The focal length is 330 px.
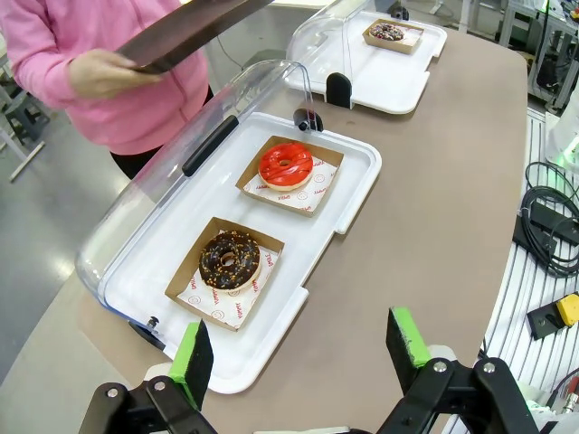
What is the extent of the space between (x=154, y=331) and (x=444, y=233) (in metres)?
0.456

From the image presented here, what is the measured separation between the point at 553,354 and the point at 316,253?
52.5 cm

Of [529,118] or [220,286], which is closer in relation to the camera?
[220,286]

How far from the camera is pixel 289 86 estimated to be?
471 mm

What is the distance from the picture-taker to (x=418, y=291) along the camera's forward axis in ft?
1.419

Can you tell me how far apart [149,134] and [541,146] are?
3.356 ft

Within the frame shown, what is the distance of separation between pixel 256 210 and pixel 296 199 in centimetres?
6.7

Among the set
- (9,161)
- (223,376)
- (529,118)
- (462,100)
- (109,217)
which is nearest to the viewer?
(109,217)

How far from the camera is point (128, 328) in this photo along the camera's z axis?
457 mm

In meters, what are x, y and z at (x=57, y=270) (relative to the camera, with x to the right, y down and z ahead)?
(-1.415, 0.299, 1.630)

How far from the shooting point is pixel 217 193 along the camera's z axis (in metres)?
0.565

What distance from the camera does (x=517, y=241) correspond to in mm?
585

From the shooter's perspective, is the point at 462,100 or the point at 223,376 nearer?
the point at 223,376

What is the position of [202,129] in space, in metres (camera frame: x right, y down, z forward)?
(-0.109, -0.115, 0.388)

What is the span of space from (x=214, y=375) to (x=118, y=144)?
1.743 feet

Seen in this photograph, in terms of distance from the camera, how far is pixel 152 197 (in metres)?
0.345

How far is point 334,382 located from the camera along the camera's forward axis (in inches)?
15.12

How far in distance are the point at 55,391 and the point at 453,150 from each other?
1.946 meters

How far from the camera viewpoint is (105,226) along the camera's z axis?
347mm

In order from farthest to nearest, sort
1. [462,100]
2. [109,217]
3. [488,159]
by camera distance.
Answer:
[462,100]
[488,159]
[109,217]

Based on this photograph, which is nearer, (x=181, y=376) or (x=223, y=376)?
(x=181, y=376)

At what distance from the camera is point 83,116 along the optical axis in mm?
547

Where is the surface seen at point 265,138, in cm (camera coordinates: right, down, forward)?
(-4.6, -15.9, 61.3)
